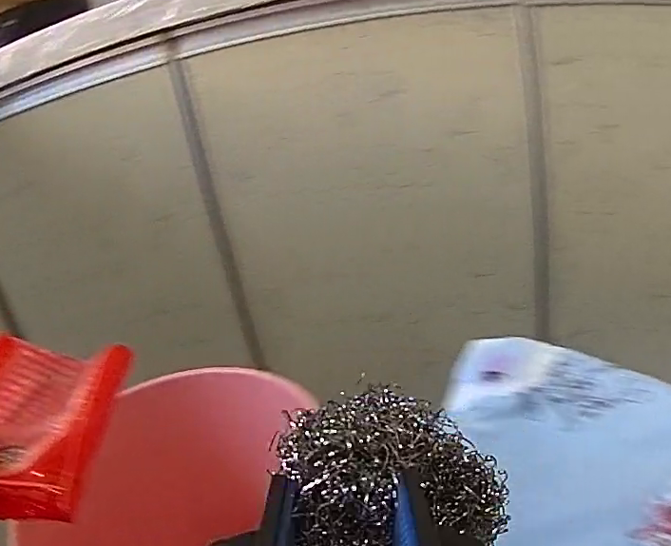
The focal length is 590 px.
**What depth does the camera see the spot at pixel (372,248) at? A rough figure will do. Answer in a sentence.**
From where the picture was taken, the spot at pixel (372,248) is about 0.73 metres away.

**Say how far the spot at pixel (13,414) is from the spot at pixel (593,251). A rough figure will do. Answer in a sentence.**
The spot at pixel (13,414) and the spot at pixel (593,251) sit about 0.68 metres from each other.

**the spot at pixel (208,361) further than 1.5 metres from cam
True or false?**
false

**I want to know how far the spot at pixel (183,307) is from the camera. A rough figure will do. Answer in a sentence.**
The camera is separated from the spot at pixel (183,307) by 0.79 metres.

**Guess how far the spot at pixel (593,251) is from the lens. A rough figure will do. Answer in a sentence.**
Looking through the camera, the spot at pixel (593,251) is about 0.71 metres away.

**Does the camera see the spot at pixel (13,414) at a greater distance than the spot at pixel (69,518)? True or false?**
true

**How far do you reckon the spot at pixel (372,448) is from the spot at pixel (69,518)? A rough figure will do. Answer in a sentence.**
The 3D distance between the spot at pixel (372,448) and the spot at pixel (69,518) comes to 0.14 metres.

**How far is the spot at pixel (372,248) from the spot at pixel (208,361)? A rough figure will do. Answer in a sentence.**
Measured point to point, the spot at pixel (372,248) and the spot at pixel (208,361) are 0.29 metres apart.

